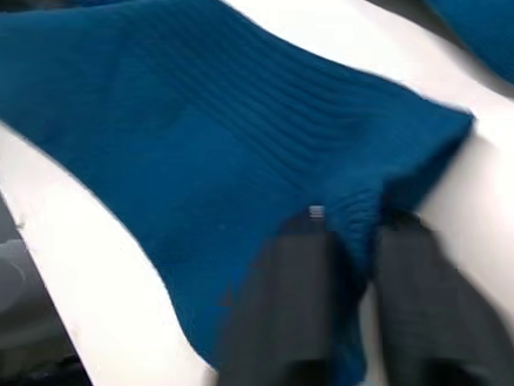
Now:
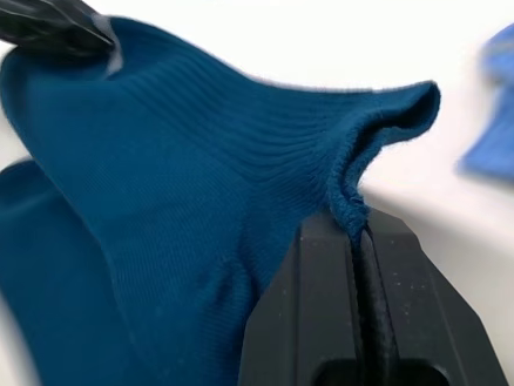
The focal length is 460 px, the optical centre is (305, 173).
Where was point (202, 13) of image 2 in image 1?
out of view
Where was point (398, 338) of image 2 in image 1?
on the gripper
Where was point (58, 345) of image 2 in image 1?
[85, 111]
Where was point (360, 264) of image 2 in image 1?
on the gripper
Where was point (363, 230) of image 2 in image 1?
on the gripper
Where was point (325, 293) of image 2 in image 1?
on the gripper
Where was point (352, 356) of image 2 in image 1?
on the gripper
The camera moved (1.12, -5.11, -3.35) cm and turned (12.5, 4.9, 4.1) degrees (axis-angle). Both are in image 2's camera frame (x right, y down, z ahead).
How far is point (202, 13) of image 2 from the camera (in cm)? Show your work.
Match in image 1: out of view, so can't triangulate
Estimated depth ≈ 31.6 cm
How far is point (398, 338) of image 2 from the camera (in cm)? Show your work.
Match in image 1: it moves with the camera, so can't triangulate
Estimated depth ≈ 6.0 cm
